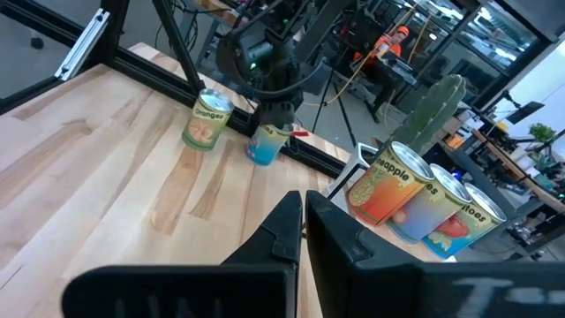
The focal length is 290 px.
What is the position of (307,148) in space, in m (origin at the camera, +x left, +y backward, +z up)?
(-0.069, -0.751, 0.026)

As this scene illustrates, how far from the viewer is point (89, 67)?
56.5 cm

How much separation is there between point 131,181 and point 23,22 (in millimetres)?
434

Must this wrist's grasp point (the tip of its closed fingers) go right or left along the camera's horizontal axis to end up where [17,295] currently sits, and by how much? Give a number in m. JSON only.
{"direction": "left", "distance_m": 0.255}

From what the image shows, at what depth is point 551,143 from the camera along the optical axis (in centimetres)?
303.5

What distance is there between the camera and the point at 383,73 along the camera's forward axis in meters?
4.17

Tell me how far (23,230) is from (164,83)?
0.41 metres

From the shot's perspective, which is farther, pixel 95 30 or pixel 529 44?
pixel 529 44

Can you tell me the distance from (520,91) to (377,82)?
218.9 cm

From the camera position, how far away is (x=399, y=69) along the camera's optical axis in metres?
4.08

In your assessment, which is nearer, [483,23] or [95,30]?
[95,30]

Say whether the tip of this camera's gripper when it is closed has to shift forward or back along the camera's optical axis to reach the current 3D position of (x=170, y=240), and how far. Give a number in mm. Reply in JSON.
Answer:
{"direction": "forward", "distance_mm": 277}

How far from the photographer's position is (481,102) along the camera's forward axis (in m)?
4.54

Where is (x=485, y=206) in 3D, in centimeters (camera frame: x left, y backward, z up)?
(-28.0, -39.1, -6.5)

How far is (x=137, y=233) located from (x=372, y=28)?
13.456 ft

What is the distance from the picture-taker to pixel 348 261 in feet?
0.20

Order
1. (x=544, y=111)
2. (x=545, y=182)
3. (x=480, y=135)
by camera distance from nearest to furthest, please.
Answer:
(x=545, y=182)
(x=480, y=135)
(x=544, y=111)

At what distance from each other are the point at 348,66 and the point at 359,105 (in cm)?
66.0

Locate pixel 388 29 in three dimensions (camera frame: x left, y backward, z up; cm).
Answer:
(-145.4, -387.7, 174.3)

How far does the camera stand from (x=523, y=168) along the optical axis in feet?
9.90

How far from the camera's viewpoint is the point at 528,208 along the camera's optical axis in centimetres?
262.9

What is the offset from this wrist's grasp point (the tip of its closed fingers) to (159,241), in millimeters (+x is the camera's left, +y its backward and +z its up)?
(170, -268, -90)

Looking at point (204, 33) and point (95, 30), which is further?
point (204, 33)

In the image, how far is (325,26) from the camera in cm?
49.5

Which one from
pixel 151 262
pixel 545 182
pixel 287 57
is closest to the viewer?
pixel 151 262

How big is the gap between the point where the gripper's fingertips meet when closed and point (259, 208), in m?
0.42

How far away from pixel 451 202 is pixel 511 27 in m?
5.19
